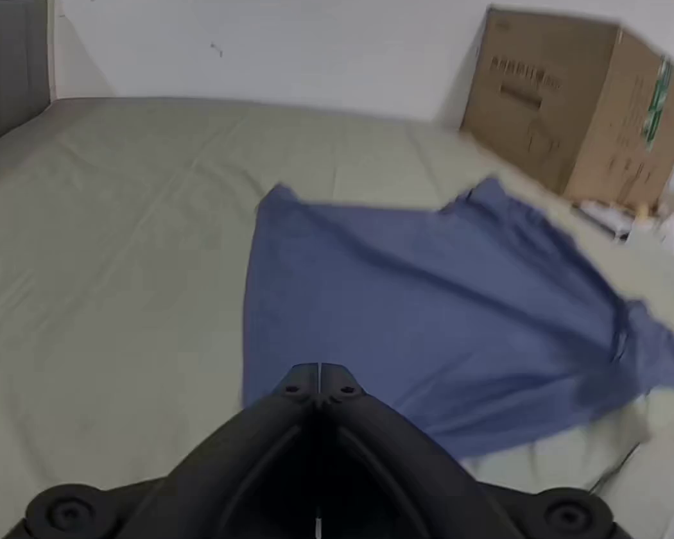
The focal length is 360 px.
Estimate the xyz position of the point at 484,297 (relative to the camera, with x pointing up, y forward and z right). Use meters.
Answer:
(-0.041, 0.462, 0.194)

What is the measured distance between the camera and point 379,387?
13.06 inches

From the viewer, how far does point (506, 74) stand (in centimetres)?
99.9

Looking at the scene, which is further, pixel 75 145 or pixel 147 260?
pixel 75 145

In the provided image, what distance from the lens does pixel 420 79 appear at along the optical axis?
116.5 cm

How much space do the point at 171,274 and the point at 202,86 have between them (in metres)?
0.92

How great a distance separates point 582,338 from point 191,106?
110.4cm

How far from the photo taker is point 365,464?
7.6 centimetres

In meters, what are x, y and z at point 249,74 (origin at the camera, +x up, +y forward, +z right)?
(0.631, 1.050, -0.287)

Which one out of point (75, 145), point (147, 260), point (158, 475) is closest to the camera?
point (158, 475)

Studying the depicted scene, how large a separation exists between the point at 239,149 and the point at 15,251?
0.49m

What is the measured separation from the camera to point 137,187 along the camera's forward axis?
1.780 feet

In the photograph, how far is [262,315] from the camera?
1.246 feet

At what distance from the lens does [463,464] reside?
0.915ft

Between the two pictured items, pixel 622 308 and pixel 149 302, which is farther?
pixel 622 308

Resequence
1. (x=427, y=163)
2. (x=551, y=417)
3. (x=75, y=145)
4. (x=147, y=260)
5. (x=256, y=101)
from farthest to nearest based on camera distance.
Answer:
1. (x=256, y=101)
2. (x=427, y=163)
3. (x=75, y=145)
4. (x=147, y=260)
5. (x=551, y=417)

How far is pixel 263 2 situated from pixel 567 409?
4.036 feet

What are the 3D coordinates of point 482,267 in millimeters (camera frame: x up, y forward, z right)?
(-1, 521, 217)

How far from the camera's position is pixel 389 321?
406 millimetres

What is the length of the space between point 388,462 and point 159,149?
0.77 metres

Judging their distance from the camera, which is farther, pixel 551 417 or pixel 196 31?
pixel 196 31

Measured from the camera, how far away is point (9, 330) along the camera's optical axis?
27.7 cm

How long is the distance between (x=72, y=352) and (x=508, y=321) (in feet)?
1.60
